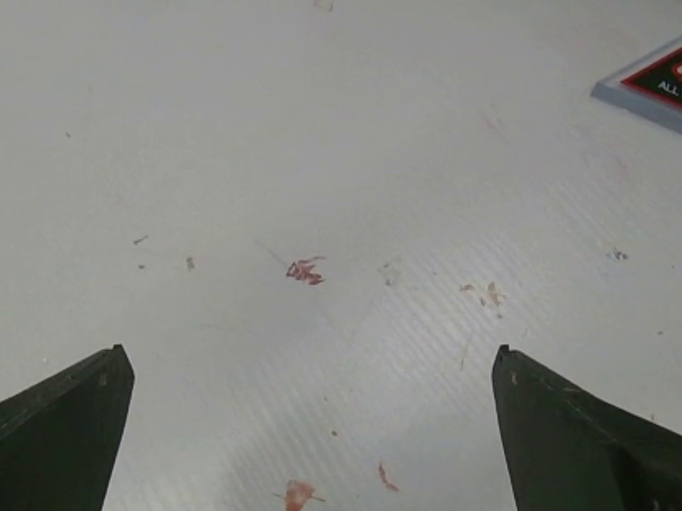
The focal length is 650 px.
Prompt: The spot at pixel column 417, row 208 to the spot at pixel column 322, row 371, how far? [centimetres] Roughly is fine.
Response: 9 cm

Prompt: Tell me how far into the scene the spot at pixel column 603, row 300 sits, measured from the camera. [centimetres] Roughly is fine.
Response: 27 cm

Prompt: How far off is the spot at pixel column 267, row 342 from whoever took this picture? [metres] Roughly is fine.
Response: 0.26 m

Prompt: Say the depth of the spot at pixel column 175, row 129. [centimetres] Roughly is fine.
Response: 30 cm

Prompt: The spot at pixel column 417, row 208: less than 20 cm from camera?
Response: no

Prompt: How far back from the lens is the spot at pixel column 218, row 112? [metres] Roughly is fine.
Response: 0.31 m

